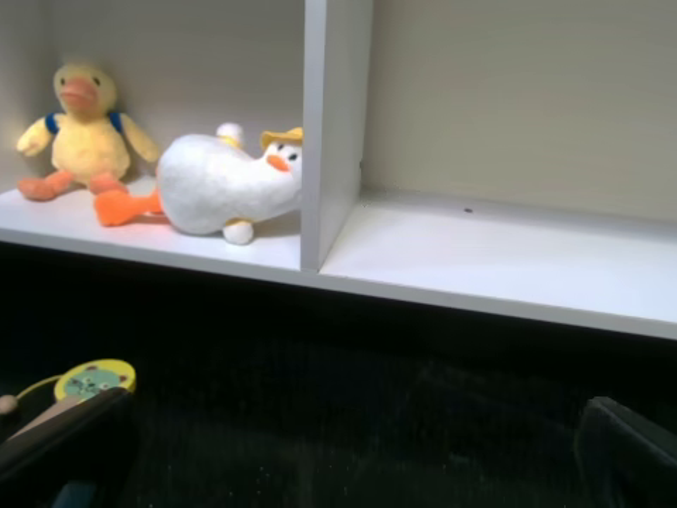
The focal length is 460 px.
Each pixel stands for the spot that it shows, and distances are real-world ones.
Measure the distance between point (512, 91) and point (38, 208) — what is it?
0.432m

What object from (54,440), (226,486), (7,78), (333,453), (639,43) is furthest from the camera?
(7,78)

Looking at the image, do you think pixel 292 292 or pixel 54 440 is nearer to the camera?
pixel 54 440

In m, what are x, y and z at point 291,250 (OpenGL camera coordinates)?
(-0.035, 0.003, -0.350)

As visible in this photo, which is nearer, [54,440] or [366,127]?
[54,440]

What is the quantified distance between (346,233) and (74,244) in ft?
0.691

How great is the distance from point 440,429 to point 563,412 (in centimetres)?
9.5

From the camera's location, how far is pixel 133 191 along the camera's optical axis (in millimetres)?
449

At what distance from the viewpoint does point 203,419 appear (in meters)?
0.320

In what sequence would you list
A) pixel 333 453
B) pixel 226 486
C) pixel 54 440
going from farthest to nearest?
1. pixel 333 453
2. pixel 226 486
3. pixel 54 440

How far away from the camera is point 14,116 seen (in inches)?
17.17

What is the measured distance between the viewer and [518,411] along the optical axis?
329 millimetres

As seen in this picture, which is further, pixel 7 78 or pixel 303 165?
pixel 7 78

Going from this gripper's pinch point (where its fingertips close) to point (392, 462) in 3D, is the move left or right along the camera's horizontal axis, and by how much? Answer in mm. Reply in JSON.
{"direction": "right", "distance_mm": 30}

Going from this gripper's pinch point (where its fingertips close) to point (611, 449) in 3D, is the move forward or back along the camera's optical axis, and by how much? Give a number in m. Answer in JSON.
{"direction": "back", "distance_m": 0.018}

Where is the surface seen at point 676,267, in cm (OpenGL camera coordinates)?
(27.1, -1.1, -35.6)

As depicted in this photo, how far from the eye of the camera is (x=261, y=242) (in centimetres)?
36.3

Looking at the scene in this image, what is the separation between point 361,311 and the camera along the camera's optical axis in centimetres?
44.1

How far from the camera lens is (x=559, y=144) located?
1.413 ft

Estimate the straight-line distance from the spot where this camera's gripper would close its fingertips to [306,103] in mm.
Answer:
215

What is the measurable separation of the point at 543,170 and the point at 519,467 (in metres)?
0.283

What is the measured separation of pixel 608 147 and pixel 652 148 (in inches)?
1.50

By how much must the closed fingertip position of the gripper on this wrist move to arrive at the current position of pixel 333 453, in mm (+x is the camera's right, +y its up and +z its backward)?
(-8, -97, -196)

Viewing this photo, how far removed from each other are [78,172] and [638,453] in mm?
472

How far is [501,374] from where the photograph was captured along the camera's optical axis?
364 mm

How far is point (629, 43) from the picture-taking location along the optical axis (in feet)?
1.258

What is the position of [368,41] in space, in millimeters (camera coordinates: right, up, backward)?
(27, 189, -410)
